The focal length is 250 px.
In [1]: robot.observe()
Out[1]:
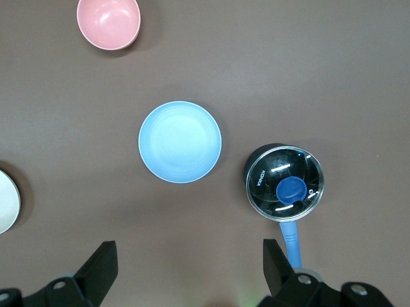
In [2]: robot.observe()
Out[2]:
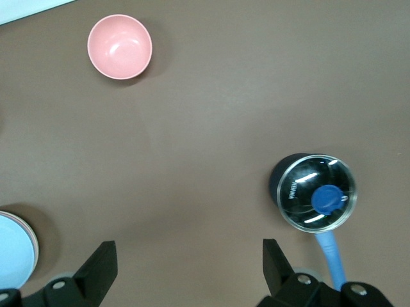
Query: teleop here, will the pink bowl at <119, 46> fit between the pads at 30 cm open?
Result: Yep.
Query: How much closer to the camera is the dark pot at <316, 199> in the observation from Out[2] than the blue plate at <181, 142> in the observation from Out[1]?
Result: 13.3 cm.
